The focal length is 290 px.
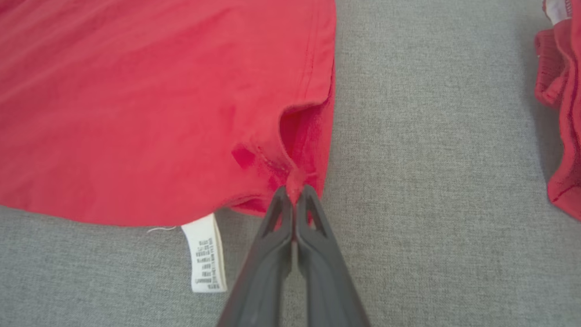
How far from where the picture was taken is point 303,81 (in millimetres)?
181

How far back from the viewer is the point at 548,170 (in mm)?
152

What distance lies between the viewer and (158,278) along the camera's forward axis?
14.7 cm

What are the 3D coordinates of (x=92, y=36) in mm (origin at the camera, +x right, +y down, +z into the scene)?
(-147, -94, 221)

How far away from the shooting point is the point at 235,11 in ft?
0.714

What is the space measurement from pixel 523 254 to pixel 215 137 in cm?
18.0

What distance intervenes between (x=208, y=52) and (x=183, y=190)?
0.330ft

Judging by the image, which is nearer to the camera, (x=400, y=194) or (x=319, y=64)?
(x=400, y=194)

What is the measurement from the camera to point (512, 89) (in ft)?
0.583

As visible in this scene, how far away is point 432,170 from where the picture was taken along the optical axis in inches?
6.20

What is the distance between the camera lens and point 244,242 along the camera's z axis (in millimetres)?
149

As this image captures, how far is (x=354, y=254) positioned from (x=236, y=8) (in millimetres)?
192

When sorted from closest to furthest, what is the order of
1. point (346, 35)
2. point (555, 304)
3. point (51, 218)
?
1. point (555, 304)
2. point (51, 218)
3. point (346, 35)

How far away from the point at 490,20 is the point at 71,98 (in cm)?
30.4

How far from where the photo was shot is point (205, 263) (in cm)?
12.5

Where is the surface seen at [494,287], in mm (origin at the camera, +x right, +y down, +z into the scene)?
(101, 61, 130)

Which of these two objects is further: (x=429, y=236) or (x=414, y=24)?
(x=414, y=24)
